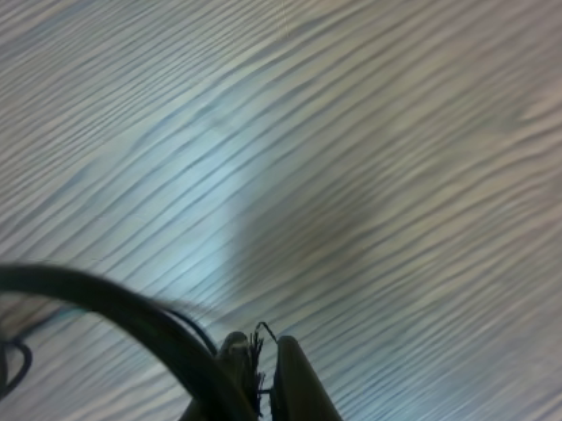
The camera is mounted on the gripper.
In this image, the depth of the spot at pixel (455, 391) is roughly 11 inches.
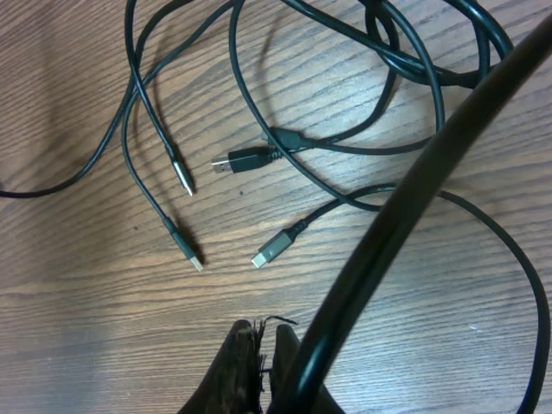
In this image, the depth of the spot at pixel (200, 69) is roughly 10 inches.
